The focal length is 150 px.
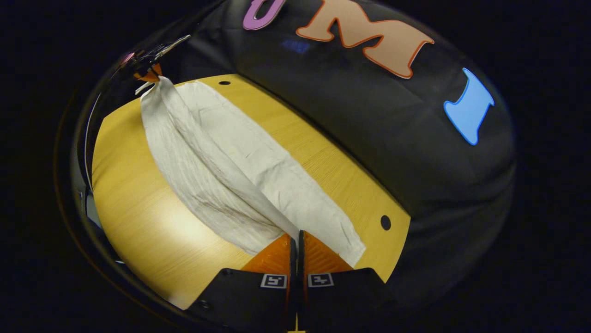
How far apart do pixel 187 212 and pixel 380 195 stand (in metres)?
0.506

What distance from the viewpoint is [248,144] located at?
318 millimetres

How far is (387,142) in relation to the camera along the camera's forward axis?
347mm

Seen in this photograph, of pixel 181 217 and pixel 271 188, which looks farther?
pixel 271 188

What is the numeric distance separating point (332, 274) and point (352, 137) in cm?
41.7

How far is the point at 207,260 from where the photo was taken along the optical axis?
15.8cm

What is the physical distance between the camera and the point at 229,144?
29.7cm

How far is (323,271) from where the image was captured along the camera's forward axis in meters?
0.079

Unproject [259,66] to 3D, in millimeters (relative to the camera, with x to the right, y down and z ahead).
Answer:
(-141, -445, 417)

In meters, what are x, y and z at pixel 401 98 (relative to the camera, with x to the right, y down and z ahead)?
(0.262, -0.203, 0.255)

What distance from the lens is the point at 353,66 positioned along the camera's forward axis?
0.272 metres

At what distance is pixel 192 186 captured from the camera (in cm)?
21.1

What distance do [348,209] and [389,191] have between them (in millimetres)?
222

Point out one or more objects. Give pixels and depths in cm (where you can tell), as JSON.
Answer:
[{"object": "table", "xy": [138, 222]}, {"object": "trousers", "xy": [221, 166]}, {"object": "black cloth wall", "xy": [415, 138], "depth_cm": 28.7}]

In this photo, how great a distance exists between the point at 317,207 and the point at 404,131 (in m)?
0.313

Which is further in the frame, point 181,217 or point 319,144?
point 319,144

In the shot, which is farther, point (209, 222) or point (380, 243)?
point (380, 243)

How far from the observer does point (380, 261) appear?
270mm
